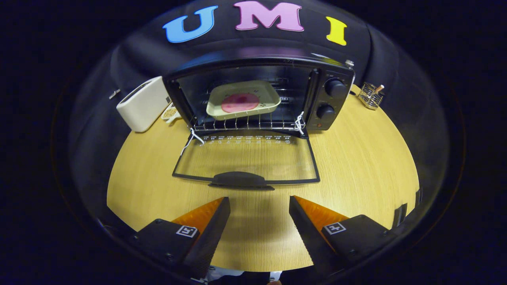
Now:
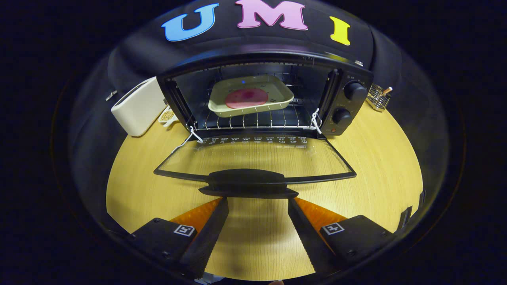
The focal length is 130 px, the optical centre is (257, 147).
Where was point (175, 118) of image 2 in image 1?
[177, 115]
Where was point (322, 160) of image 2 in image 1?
[308, 153]
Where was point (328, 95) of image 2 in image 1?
[311, 94]
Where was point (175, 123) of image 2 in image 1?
[177, 120]
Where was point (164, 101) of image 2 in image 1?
[166, 99]
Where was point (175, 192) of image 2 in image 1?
[176, 181]
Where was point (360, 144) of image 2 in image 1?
[348, 140]
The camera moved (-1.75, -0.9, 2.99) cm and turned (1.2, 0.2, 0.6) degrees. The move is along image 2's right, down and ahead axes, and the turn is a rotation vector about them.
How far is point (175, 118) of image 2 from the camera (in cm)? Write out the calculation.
Same point in image 1: (177, 115)
Lens distortion: too large to triangulate
Depth by eye ≈ 30.6 cm
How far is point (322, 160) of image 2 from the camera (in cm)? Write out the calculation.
Same point in image 1: (308, 153)
Lens distortion: too large to triangulate
Depth by eye ≈ 22.0 cm
